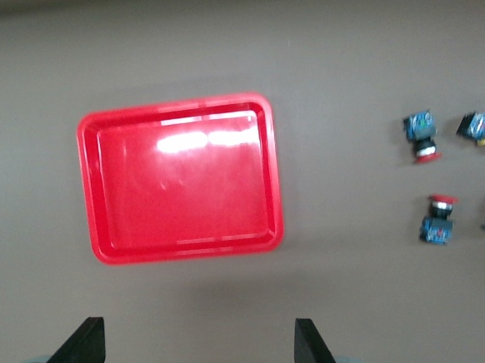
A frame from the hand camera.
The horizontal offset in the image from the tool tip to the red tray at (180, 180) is 6.2 cm to the left.
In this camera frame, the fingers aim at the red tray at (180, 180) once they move up.
